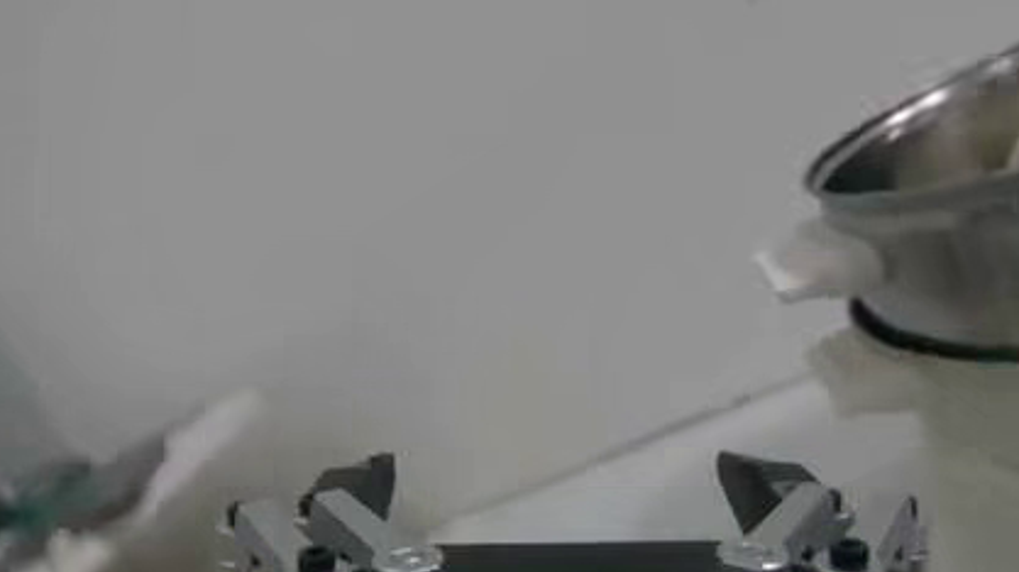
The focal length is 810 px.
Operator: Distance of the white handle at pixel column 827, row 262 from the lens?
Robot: Around 352 millimeters
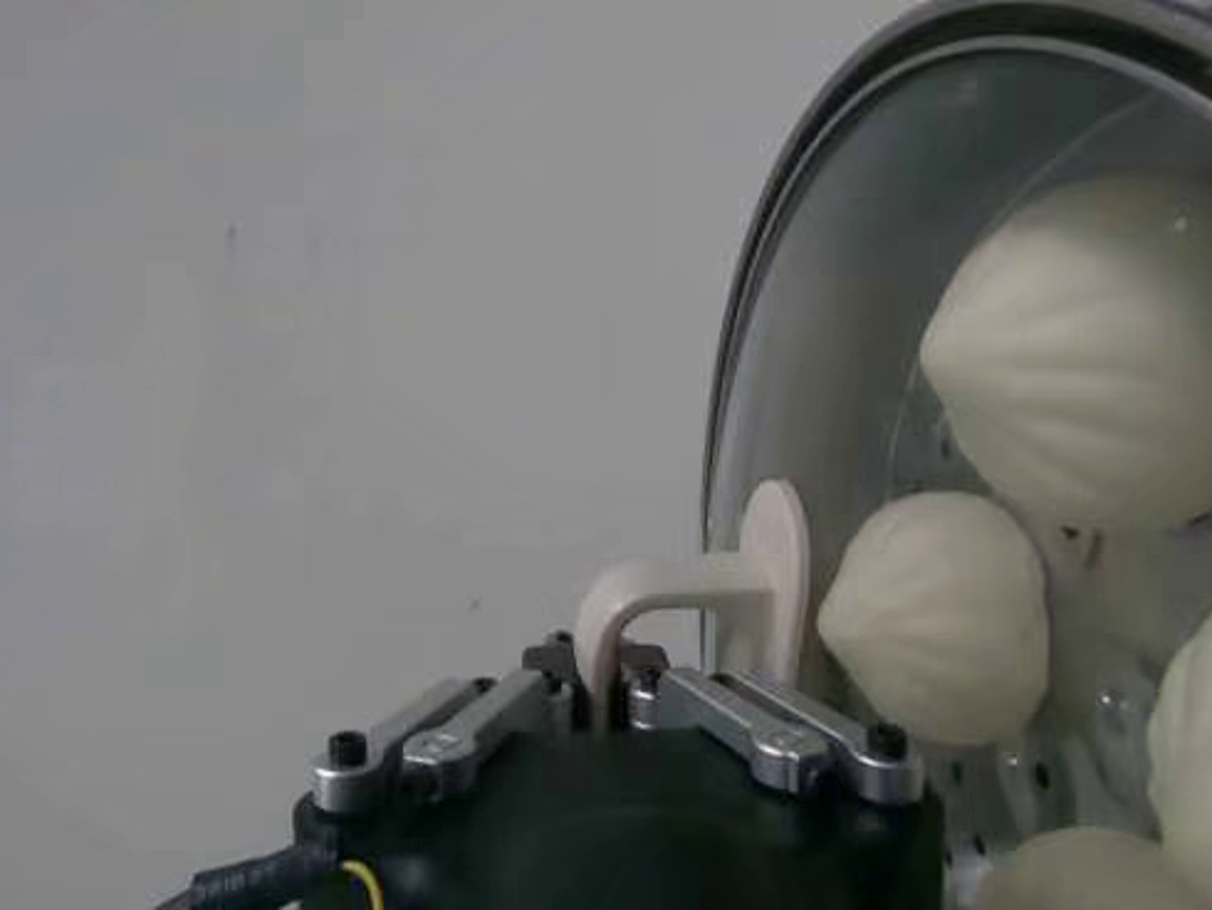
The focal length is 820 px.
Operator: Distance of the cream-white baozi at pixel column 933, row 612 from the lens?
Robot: Around 223 millimeters
